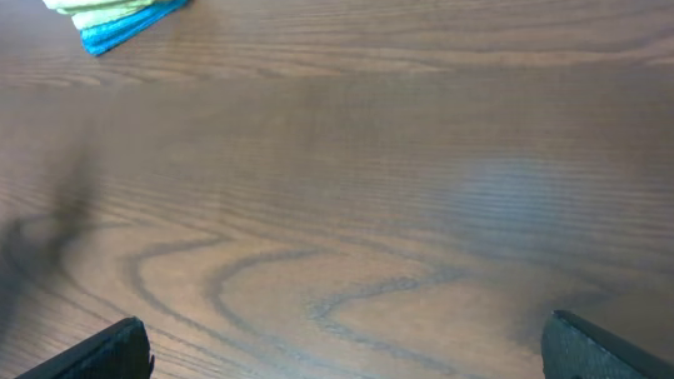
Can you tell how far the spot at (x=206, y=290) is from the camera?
32.9cm.

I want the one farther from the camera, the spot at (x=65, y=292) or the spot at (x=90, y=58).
The spot at (x=90, y=58).

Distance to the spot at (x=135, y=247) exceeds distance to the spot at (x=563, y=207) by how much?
10.3cm.

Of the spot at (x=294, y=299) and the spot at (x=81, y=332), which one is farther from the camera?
The spot at (x=81, y=332).

